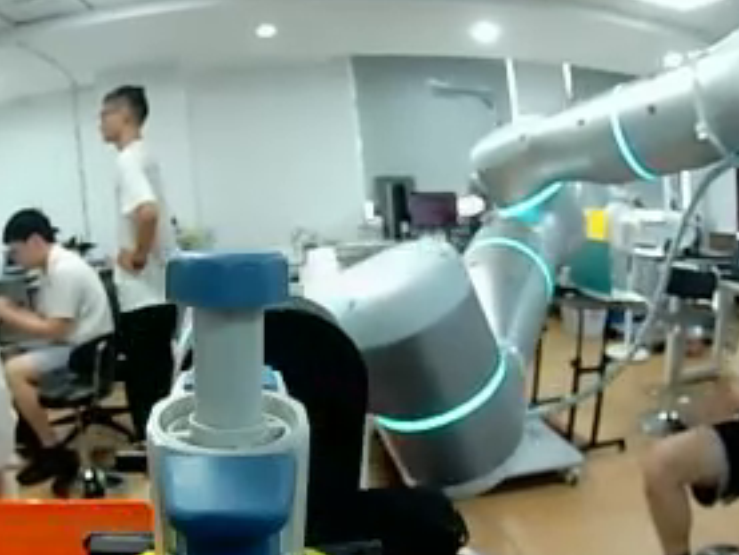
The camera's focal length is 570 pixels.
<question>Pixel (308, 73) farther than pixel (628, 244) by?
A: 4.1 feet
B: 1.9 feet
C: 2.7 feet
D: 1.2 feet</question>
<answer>A</answer>
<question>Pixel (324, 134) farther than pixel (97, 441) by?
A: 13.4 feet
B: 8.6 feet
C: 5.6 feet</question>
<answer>B</answer>
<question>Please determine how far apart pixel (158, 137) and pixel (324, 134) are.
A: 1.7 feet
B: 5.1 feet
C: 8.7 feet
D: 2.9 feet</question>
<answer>B</answer>
